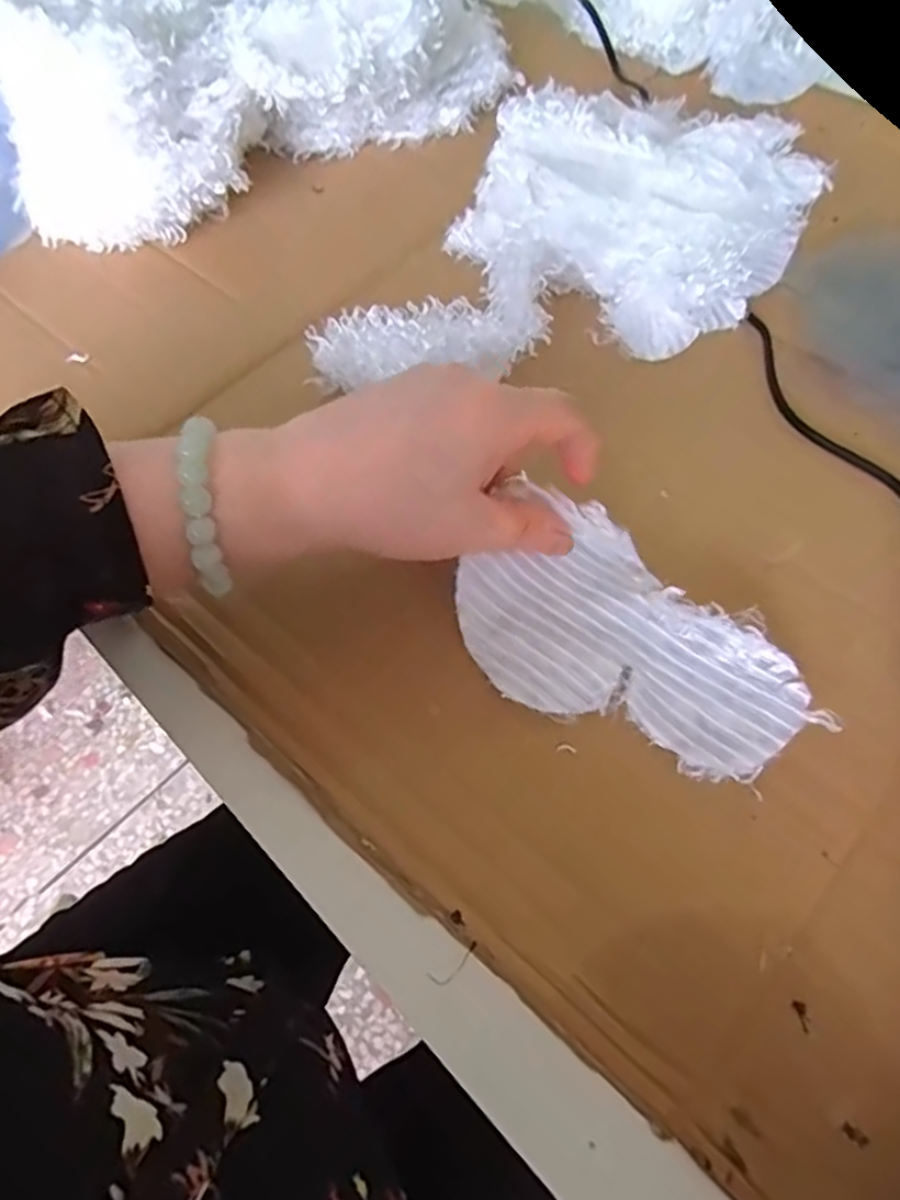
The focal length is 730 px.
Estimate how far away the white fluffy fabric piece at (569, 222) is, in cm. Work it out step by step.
Edge pixels: (310, 330), (771, 286)
Real span ≈ 24.3 cm
Apparent span = √((771 − 310)² + (330 − 286)²) = 463 px
Distance from the camera = focal length × real span / apparent span = 730 × 24.3 / 463 = 38.3 cm
